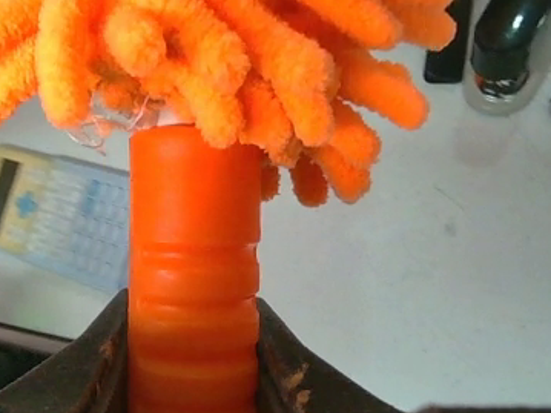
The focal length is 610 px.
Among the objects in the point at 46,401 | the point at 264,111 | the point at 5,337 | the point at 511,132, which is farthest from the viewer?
the point at 5,337

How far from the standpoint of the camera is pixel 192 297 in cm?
10.4

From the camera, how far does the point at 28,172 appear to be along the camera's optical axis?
0.45 meters

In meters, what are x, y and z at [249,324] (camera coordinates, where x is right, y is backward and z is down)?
(-0.005, -0.110, 0.021)

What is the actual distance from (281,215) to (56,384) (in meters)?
0.30

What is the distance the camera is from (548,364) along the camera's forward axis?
12.45 inches

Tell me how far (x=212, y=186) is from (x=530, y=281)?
0.876 ft

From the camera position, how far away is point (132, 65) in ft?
0.29

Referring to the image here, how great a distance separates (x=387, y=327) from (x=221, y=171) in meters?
0.26

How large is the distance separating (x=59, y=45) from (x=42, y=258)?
36.8 cm

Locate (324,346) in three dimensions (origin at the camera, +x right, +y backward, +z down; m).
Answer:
(0.028, -0.356, 0.081)

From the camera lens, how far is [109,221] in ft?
1.34

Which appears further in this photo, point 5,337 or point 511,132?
point 5,337

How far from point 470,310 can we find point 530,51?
0.13 metres

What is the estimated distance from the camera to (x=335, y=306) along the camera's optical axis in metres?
0.36

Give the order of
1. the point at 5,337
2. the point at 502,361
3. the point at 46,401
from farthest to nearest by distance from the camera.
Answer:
the point at 5,337, the point at 502,361, the point at 46,401

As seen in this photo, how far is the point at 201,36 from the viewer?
92 mm

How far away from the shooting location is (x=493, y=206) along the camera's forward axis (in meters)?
0.34

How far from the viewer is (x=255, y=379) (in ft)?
0.35

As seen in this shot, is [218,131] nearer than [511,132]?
Yes

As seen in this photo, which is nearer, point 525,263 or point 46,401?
point 46,401

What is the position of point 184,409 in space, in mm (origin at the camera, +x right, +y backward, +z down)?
(-15, -101, 35)

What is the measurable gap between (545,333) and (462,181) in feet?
0.29
